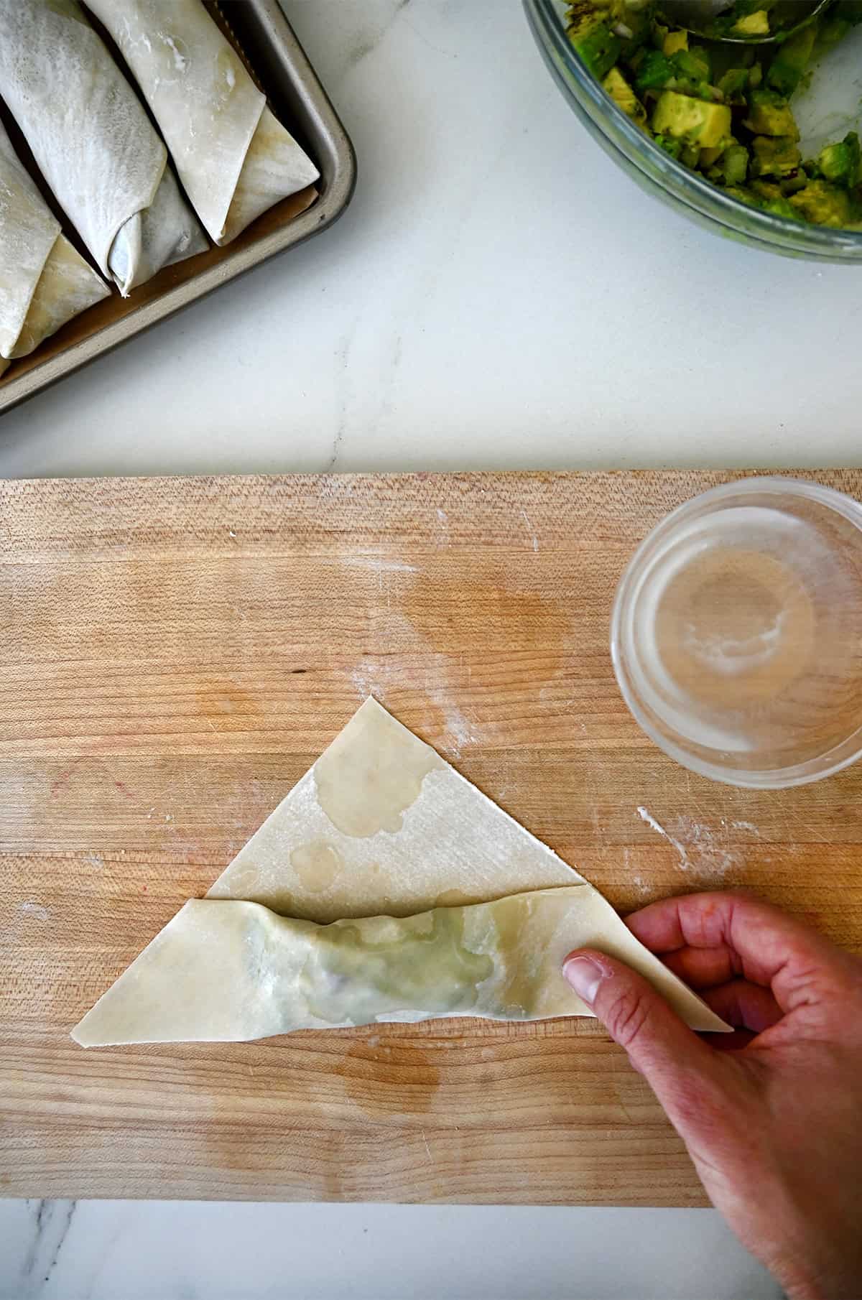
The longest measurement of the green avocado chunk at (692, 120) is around 2.5 centimetres.
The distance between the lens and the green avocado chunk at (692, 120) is 38.7 centimetres.
